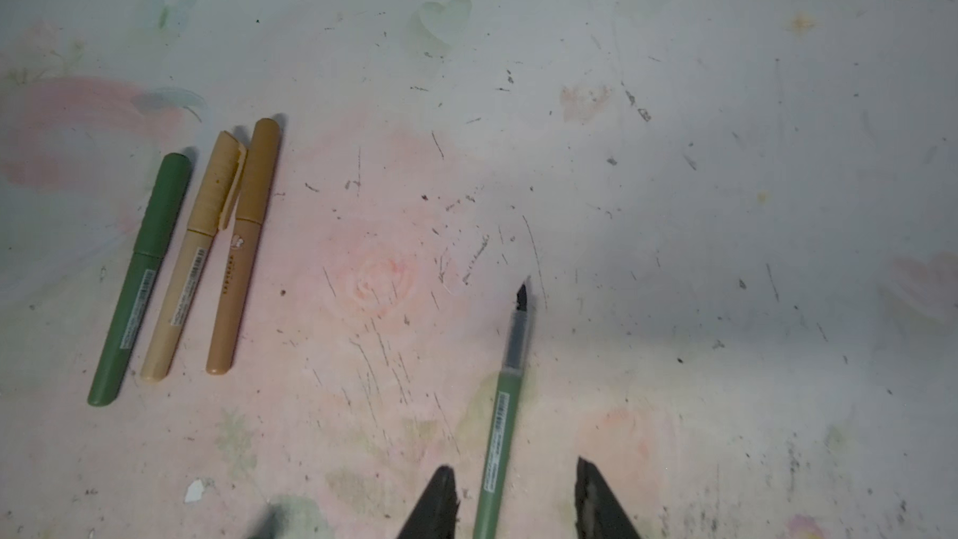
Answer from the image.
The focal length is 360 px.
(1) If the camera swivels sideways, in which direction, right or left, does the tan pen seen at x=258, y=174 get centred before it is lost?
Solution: Left
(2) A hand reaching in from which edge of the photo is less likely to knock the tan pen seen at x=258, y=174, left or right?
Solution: Right
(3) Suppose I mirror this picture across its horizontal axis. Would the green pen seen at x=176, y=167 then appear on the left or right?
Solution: Left
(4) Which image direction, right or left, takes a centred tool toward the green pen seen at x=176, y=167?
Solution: Left
